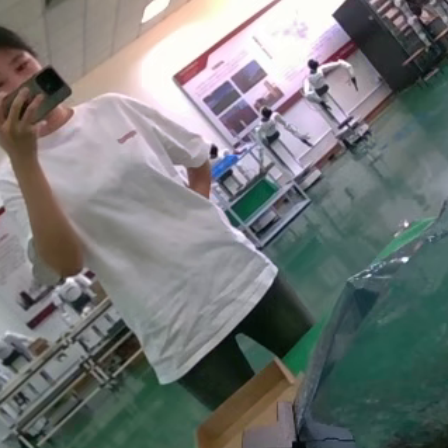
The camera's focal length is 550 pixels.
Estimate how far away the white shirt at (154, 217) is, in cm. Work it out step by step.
Physical span: about 66.8 cm
Opposite edges: (91, 100), (221, 340)
Span in the image = sqrt((221 - 91)^2 + (340 - 100)^2) = 273 px
Distance = focal length * physical span / span in the image = 550 * 66.8 / 273 = 134.6 cm
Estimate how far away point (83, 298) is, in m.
7.412
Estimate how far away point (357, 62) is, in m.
9.327
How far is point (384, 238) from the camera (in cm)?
422.3
